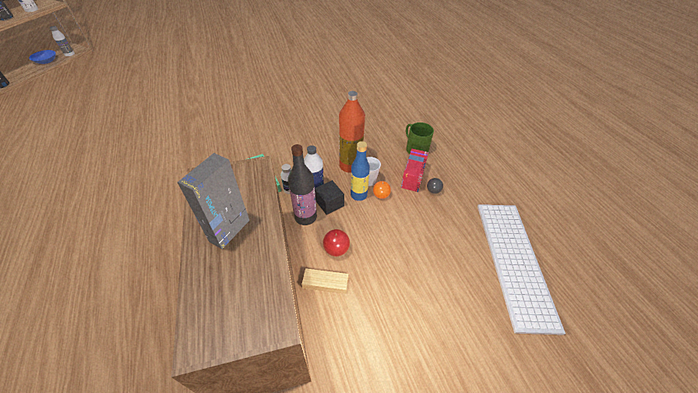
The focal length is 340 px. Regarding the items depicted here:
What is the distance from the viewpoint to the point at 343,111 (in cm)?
109.8

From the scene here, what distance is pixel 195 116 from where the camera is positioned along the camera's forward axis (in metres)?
1.486

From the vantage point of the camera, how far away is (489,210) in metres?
1.141

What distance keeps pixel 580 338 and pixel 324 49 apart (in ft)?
5.790

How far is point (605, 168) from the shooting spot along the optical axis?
1313 millimetres

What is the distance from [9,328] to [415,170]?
1.237 m

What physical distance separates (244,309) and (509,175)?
1075 mm

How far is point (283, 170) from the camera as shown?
112.0cm

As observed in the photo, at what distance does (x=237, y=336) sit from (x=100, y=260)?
687 mm

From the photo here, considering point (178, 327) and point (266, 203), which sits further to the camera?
point (266, 203)

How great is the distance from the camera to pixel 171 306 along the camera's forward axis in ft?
3.020

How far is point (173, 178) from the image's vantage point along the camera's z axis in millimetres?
1238

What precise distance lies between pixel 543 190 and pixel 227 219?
3.625 ft

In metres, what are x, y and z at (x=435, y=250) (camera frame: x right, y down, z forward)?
(0.272, 0.170, 1.054)

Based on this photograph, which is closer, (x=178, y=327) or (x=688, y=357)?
(x=178, y=327)

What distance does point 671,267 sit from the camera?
103.0 centimetres

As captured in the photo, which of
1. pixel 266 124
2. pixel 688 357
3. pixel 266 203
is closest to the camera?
pixel 266 203

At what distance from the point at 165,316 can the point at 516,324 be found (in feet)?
3.070

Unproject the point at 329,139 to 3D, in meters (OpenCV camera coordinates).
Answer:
(-0.083, -0.235, 1.397)

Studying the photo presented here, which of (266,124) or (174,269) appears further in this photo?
(266,124)

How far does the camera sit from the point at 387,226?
111.2 centimetres

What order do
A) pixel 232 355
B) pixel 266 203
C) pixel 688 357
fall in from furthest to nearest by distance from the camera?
pixel 688 357 > pixel 266 203 > pixel 232 355

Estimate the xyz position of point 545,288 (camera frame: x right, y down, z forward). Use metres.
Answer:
(0.561, 0.261, 0.959)
